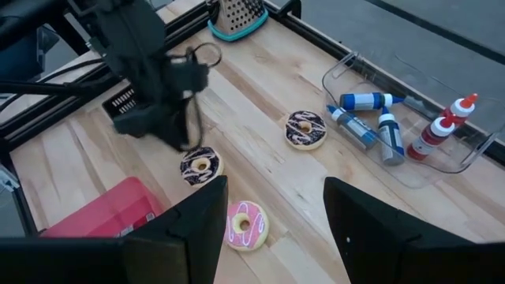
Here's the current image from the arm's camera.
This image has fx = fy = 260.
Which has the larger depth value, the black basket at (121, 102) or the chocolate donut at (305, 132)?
The black basket

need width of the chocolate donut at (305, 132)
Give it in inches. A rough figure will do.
3 in

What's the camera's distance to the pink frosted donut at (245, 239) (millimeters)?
416 mm

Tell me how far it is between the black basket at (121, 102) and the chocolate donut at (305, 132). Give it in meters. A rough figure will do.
0.42 m

